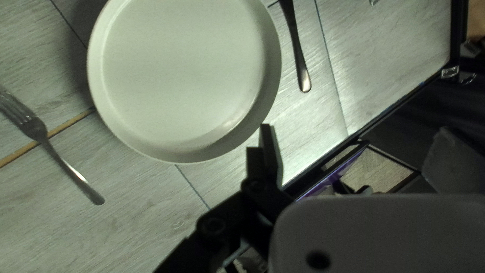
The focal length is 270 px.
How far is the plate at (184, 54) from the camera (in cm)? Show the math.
Real size ~ 24.7 cm
Edge pixels: (88, 81), (279, 81)
Size in pixels = 279 - 88 = 191 px
Distance = focal length * real size / size in pixels = 270 * 24.7 / 191 = 34.9 cm
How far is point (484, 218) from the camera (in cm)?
7.4
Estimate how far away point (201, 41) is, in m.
0.35
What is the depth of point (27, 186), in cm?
32.9
